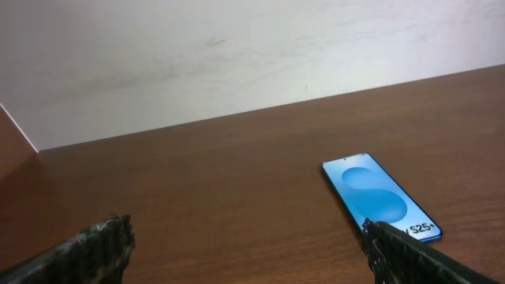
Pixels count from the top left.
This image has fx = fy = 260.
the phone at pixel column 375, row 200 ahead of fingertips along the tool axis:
17.3 centimeters
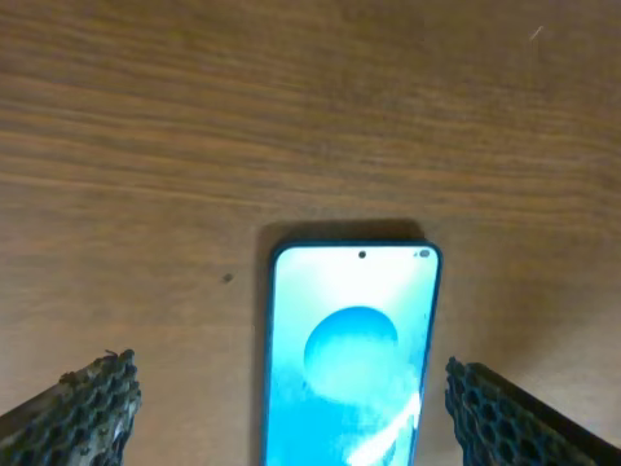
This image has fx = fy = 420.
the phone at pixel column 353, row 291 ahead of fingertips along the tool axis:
7.9 centimeters
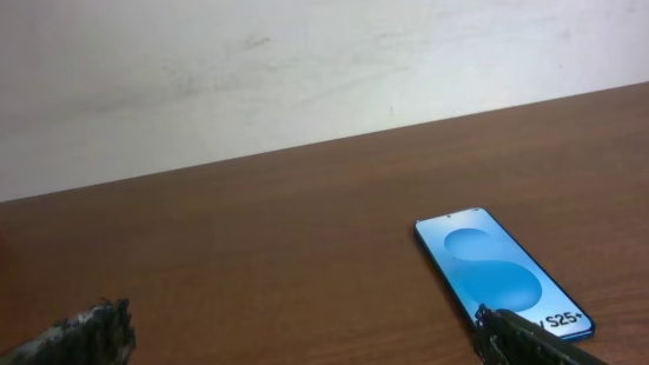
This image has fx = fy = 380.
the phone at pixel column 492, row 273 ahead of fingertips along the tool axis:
17.9 centimeters
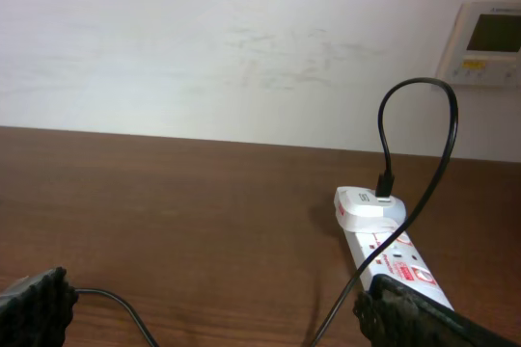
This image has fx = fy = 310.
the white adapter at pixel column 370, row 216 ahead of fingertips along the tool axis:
22.0 centimeters
